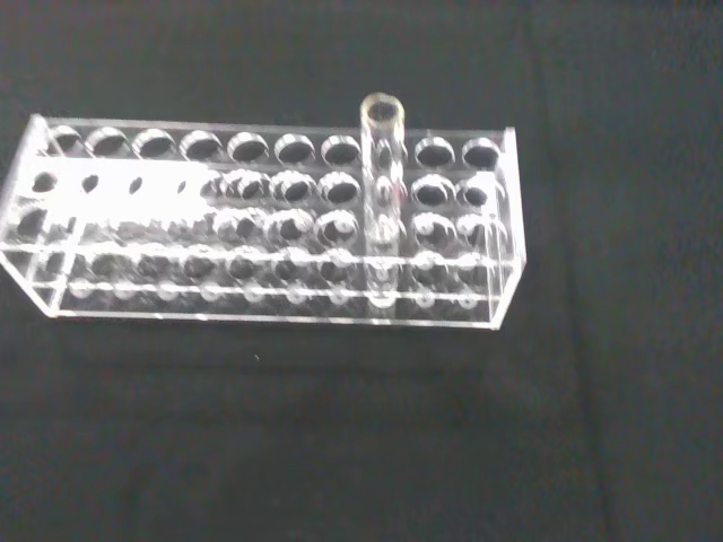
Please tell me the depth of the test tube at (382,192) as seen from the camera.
Somewhere near 30.5 centimetres.
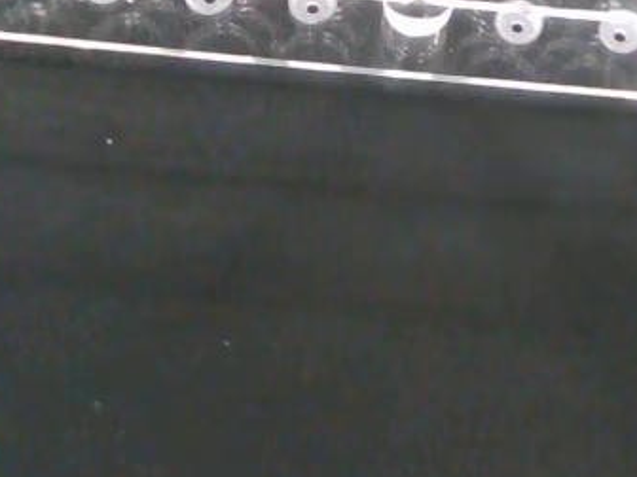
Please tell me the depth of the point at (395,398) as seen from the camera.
Somewhere near 24.4 centimetres.
